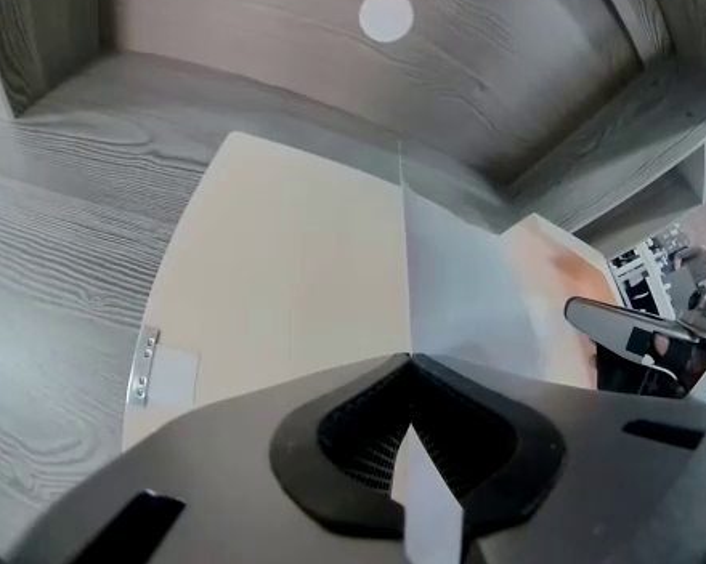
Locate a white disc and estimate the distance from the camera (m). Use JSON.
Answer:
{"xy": [387, 15], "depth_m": 0.137}

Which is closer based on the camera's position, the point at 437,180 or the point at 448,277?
the point at 448,277

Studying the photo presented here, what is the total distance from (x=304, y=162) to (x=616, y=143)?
0.37 meters

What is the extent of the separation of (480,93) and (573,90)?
0.13 metres

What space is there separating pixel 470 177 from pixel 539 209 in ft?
0.39

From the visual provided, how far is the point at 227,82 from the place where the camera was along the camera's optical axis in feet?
0.61

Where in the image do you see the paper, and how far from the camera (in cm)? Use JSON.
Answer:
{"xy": [448, 277], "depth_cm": 18.8}

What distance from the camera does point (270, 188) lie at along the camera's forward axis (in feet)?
0.52

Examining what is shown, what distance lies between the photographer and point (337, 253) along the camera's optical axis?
0.538 ft

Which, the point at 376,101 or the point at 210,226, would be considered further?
the point at 376,101

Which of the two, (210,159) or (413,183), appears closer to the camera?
(210,159)

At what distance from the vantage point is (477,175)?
11.79 inches

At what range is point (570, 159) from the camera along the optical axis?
0.22 meters

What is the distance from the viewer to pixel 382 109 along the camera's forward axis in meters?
0.23

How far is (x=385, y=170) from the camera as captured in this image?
22.6 centimetres

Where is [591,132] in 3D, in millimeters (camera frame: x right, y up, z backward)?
(314, 192, -184)

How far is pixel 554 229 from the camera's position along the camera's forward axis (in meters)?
0.22

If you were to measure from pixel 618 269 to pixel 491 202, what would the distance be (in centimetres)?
263.7

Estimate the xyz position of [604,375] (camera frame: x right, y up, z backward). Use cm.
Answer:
(21.1, -9.7, -14.2)
